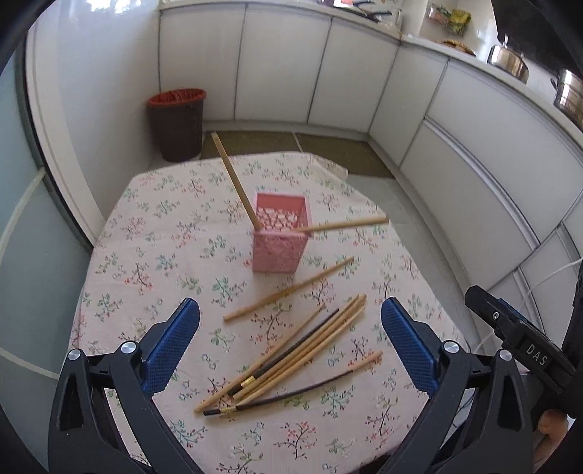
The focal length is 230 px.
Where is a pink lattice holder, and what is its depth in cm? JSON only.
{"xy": [278, 247], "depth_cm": 28.7}
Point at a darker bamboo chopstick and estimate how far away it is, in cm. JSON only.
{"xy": [268, 366], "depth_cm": 24.9}
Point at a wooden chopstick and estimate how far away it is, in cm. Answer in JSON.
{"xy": [292, 288], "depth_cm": 32.5}
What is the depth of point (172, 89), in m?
0.81
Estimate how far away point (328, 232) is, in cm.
41.1
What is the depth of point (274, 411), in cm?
21.4
